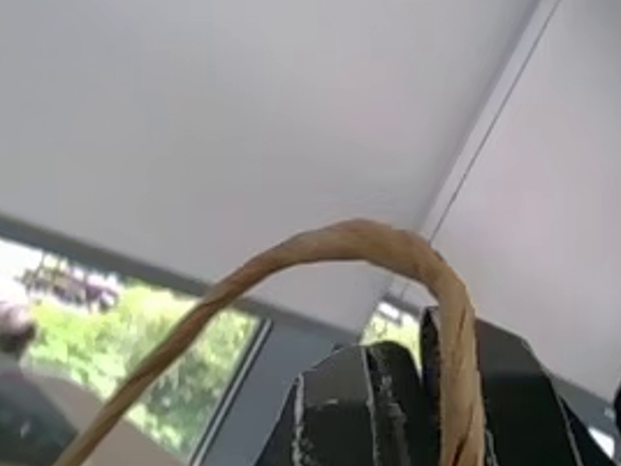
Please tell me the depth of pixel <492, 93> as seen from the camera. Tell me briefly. The z-distance from the camera to pixel <492, 93> is 150.9 cm.
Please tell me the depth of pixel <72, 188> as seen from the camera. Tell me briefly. The z-distance from the camera to pixel <72, 188> is 103.0 cm.
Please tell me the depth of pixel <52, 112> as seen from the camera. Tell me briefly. The z-distance from the camera to pixel <52, 112> is 97.4 cm.
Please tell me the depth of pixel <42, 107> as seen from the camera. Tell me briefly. The z-distance from the camera to pixel <42, 107> is 96.2 cm.
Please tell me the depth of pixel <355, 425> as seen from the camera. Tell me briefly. The z-distance from the camera to pixel <355, 425> is 7.1 cm.
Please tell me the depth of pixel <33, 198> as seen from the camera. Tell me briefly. The z-distance from the camera to pixel <33, 198> is 99.7 cm.
